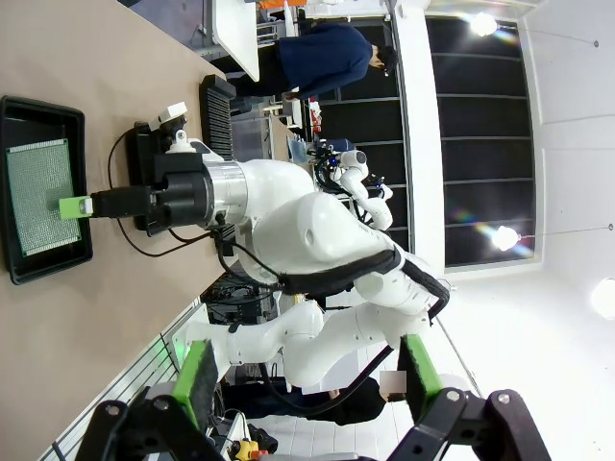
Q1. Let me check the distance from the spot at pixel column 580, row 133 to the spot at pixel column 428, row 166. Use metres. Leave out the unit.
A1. 2.42

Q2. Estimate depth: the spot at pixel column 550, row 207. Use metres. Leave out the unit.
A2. 4.54

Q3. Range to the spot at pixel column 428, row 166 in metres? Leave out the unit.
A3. 5.05

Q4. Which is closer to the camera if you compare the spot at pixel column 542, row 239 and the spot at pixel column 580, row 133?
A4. spot at pixel column 580, row 133

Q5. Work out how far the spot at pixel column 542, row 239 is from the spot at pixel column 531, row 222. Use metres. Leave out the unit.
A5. 0.38

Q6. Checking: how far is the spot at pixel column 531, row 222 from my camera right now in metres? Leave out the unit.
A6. 5.07

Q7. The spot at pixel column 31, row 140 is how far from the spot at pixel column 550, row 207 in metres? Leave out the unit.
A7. 5.93

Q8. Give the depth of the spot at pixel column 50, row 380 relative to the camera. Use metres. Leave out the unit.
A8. 0.30

